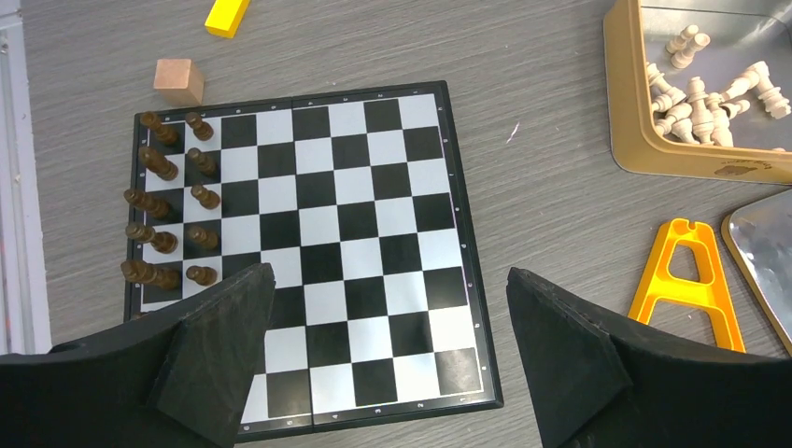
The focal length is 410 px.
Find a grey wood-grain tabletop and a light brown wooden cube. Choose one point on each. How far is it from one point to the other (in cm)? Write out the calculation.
Grey wood-grain tabletop: at (551, 168), depth ≈ 36.6 cm
Light brown wooden cube: at (178, 80), depth ≈ 35.4 cm
Difference in the image plane ≈ 34.2 cm
Depth difference = 36.6 - 35.4 = 1.2 cm
Straight-line distance = sqrt(difference in the image plane^2 + depth difference^2) = sqrt(34.2^2 + 1.2^2) = 34.2 cm
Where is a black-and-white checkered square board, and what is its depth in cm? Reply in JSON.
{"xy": [355, 243], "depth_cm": 33.0}
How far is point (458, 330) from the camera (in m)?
0.312
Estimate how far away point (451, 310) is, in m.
0.316
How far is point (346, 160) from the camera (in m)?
0.349
